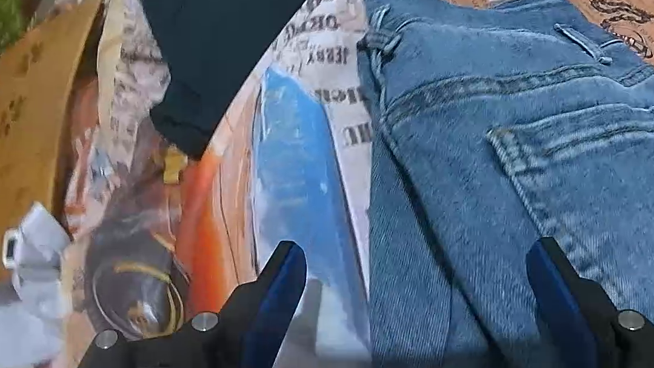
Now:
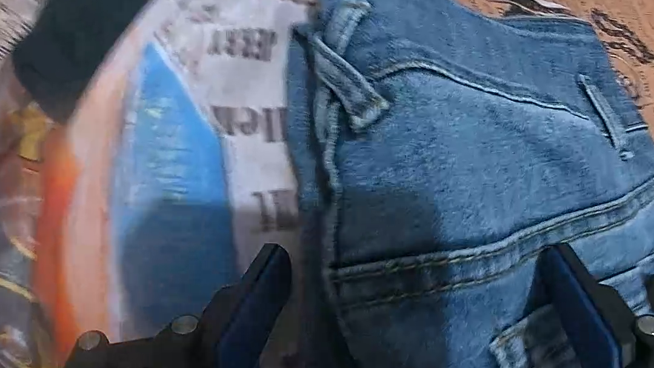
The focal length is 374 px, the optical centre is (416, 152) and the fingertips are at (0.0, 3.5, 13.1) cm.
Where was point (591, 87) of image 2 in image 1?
[567, 29]
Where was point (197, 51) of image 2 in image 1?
[299, 64]
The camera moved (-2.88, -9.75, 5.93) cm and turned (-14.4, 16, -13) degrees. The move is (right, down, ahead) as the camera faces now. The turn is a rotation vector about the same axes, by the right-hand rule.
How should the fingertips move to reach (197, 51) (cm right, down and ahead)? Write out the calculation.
Same point in image 1: (299, 64)
Lens distortion: noticeable, but triangulation still works here
With the camera's turn undone = (299, 64) rotated by (14.4, -16, 13) degrees = (190, -111)
Disparity in y = -111 - 51 = -162 px
Pixels from centre = -111 - 152 = -263 px
Depth = (focal length · move down - pixels from centre · move ahead) / disparity = (374 · (-9.75) - (-263) · 5.93) / (-162) = (-3646.5 - (-1559.59)) / (-162) = -2086.91 / (-162) = 12.9 cm
Right of the camera ≈ -8.9 cm
Down from the camera ≈ -4.1 cm
From the fingertips = (right, down, depth) - fingertips = (-8.9, -4.1, 12.9) - (0.0, 3.5, 13.1) = (-8.9, -7.6, -0.2) cm
Between the fingers? no
